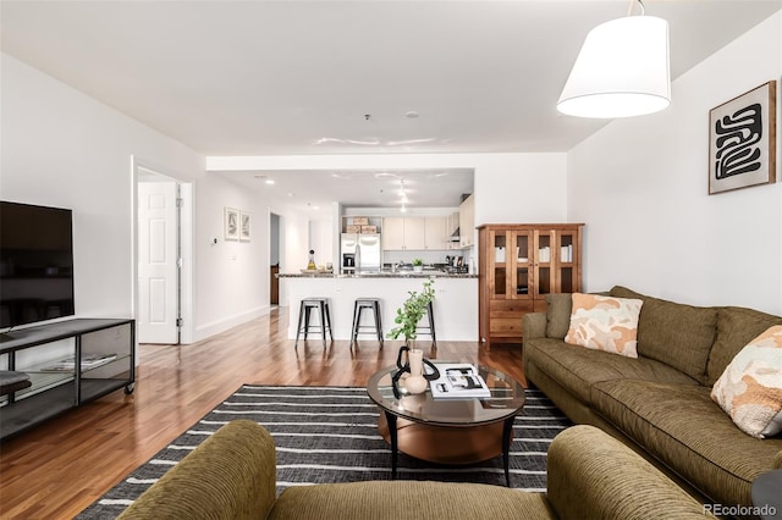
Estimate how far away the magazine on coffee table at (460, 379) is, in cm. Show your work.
Edges: (429, 389), (489, 389)
Physical size: about 34.1 cm
Size in pixels = 489 - 429 = 60 px
Focal length: about 380 px
Distance = focal length * physical size / size in pixels = 380 * 34.1 / 60 = 216.0 cm
